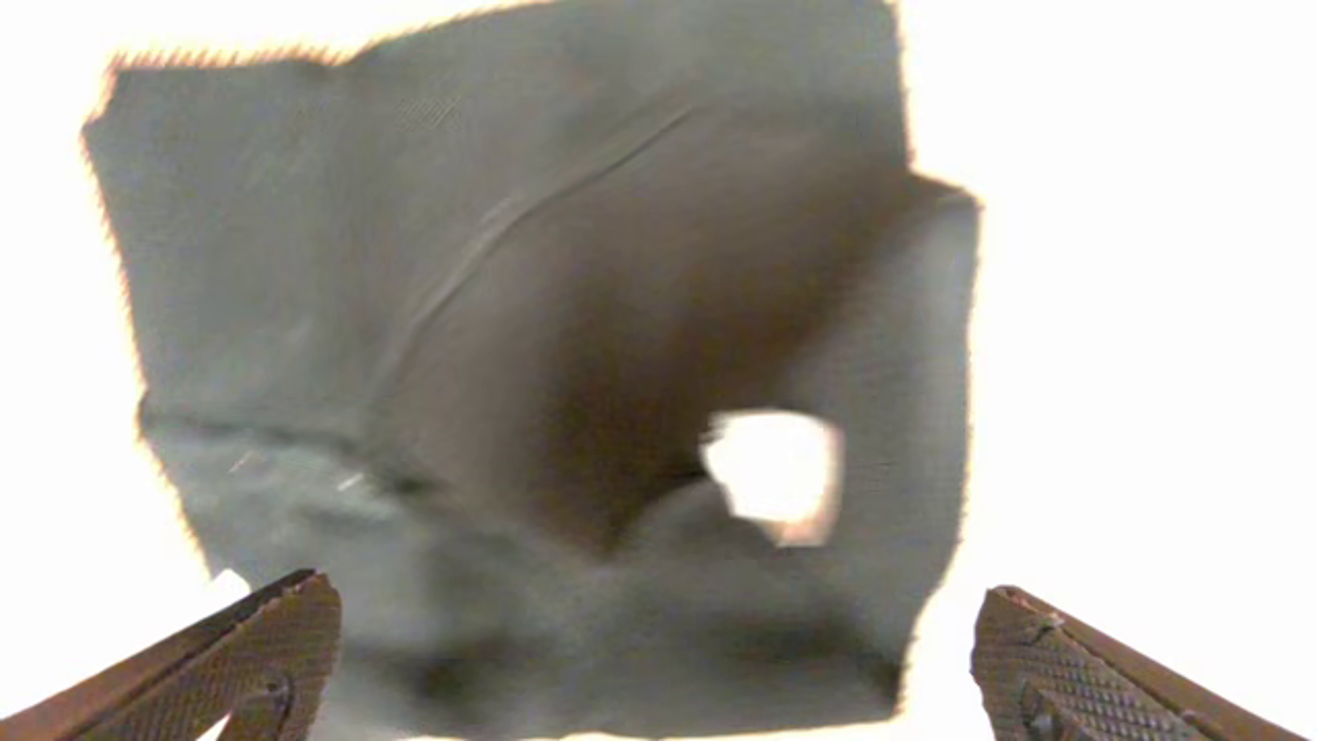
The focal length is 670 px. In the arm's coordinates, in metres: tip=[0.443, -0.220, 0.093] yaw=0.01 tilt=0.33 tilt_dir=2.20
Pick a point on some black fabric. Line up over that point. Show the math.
Black fabric: at (542, 235)
Going straight down, the gripper lands at: (723, 430)
Error right in the image ≈ -0.050 m
Error up in the image ≈ 0.053 m
Image right, in the arm's axes = (cos(yaw), sin(yaw)) = (cos(0.01), sin(0.01)) = (1.000, 0.010)
Image up, in the arm's axes = (-sin(yaw), cos(yaw)) = (-0.010, 1.000)
Move = error right · image right + error up · image up = -0.050 · (1.000, 0.010) + 0.053 · (-0.010, 1.000) = (-0.051, 0.052) m
New position = tip + move = (0.443, -0.220) + (-0.051, 0.052) = (0.392, -0.168) m
Length of the move = √((-0.051)² + 0.052²) = 0.073 m
Lined up before moving (within 0.02 m)? 0.073 ≥ 0.02, so no
